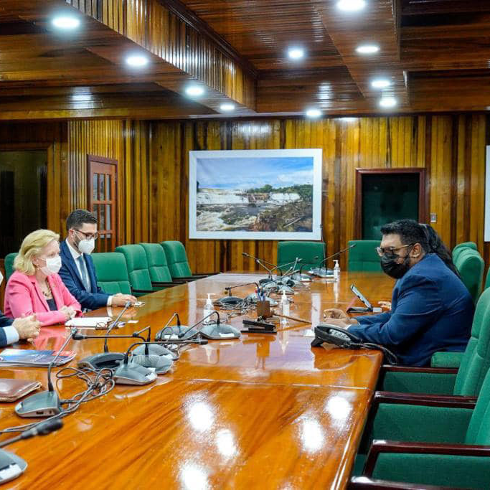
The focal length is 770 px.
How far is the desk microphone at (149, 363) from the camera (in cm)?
273.2
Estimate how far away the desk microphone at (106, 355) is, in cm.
280.7
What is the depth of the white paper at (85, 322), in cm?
404.3
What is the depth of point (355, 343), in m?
3.389
